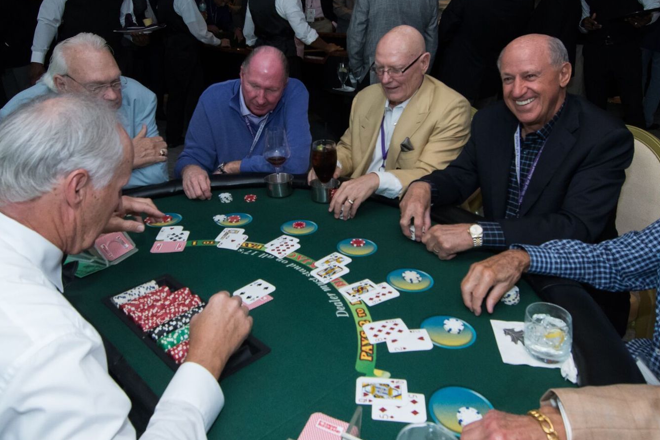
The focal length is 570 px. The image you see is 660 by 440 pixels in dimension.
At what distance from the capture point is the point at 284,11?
518 cm

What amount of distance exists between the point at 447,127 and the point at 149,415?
193cm

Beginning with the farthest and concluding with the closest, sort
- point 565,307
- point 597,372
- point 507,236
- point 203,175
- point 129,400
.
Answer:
point 203,175, point 507,236, point 565,307, point 597,372, point 129,400

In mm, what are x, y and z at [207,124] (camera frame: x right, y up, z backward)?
(-638, 494, -2923)

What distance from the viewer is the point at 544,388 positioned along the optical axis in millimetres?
1190

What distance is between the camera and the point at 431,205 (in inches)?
84.3

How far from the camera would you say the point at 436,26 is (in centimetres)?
484

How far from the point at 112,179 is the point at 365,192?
107 centimetres

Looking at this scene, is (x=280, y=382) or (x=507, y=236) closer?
(x=280, y=382)

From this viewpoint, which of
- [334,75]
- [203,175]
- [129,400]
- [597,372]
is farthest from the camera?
[334,75]

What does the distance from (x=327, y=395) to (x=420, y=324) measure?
0.33m

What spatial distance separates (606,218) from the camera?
6.69 ft

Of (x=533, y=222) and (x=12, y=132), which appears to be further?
(x=533, y=222)

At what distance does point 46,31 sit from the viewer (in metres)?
4.56

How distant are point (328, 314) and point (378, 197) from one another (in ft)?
2.76

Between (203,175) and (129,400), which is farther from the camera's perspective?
(203,175)

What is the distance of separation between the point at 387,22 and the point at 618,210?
270cm

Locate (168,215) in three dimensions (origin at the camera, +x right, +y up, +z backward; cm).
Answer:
(-59, 2, -206)

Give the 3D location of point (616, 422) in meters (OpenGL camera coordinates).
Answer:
(0.52, -0.37, -1.07)

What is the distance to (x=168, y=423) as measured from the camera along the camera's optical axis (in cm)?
98

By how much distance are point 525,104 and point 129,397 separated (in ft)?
5.58

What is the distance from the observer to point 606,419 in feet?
3.52

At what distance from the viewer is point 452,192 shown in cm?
231
